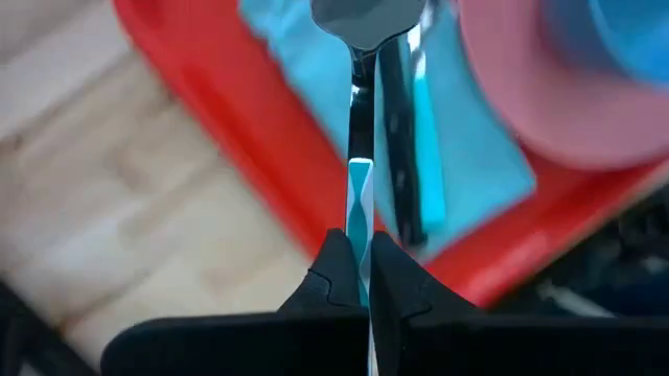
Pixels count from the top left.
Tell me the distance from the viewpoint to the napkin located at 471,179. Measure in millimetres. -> Somewhere near 256 millimetres.
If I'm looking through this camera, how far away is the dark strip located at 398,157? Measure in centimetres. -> The depth is 24.3 centimetres.
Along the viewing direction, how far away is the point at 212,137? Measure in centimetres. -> Looks like 22.2 centimetres.
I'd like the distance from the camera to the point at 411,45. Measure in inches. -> Depth: 9.0 inches.
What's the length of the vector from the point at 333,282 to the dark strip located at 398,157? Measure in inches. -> Around 7.2 inches, point to point.
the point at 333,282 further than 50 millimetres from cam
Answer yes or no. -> yes
